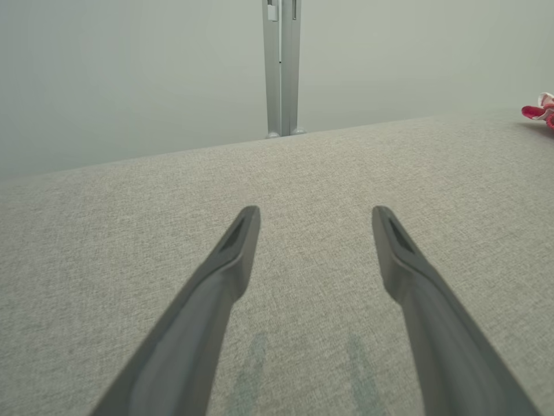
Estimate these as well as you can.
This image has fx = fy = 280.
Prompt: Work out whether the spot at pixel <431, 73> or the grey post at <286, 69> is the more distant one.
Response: the spot at pixel <431, 73>

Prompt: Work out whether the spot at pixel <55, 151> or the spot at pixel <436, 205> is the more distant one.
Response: the spot at pixel <55, 151>

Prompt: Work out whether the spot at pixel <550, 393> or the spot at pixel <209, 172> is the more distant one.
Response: the spot at pixel <209, 172>

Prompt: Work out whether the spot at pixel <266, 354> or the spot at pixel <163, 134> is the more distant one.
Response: the spot at pixel <163, 134>

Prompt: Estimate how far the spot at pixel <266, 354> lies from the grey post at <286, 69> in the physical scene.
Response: 58.3 cm

